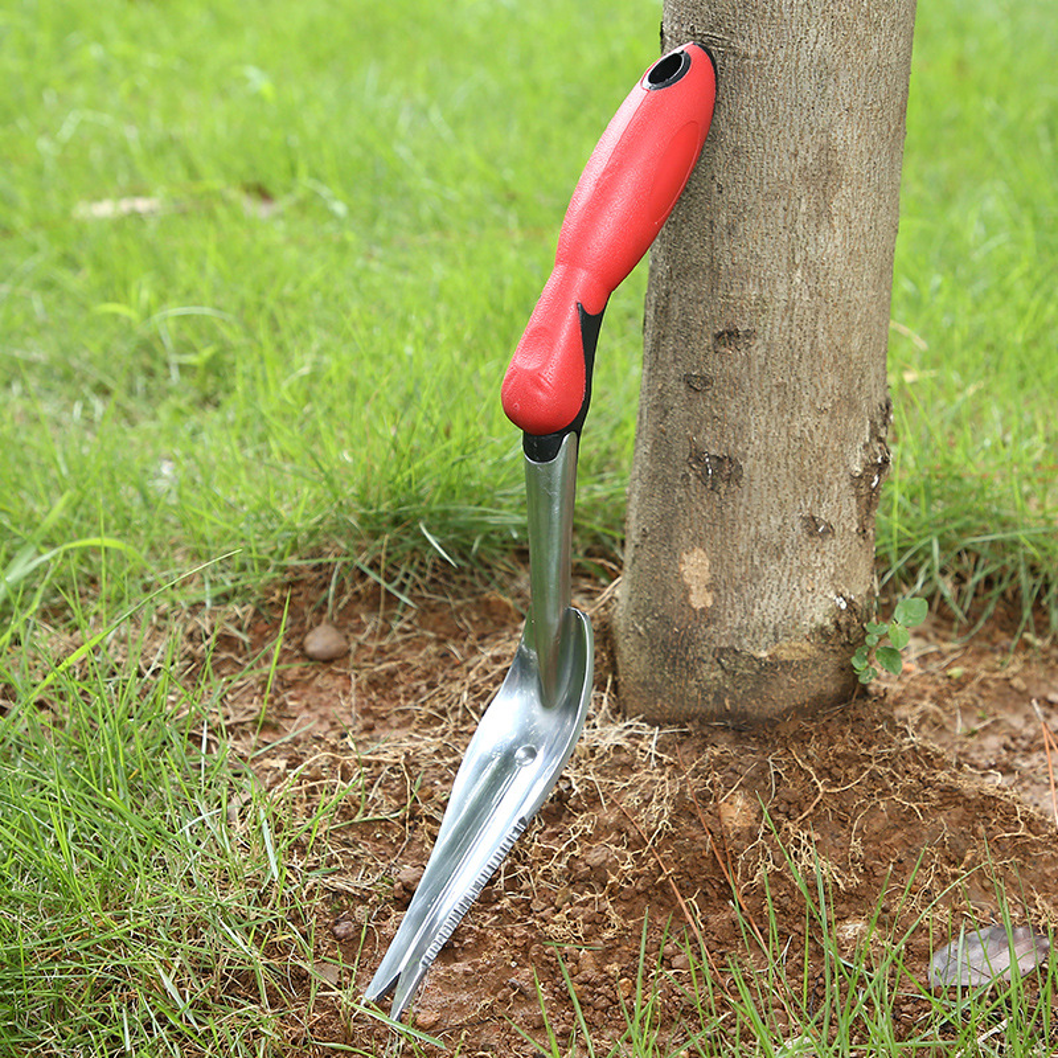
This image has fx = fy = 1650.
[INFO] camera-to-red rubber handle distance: 0.499 metres.
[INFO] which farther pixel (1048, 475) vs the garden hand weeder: Pixel (1048, 475).
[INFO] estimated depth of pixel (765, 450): 0.558 metres.
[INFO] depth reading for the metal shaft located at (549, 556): 0.545 metres.
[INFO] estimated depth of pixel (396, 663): 0.661 metres.
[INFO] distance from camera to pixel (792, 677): 0.595 metres.
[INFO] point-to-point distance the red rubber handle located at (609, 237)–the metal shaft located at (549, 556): 0.109 metres.
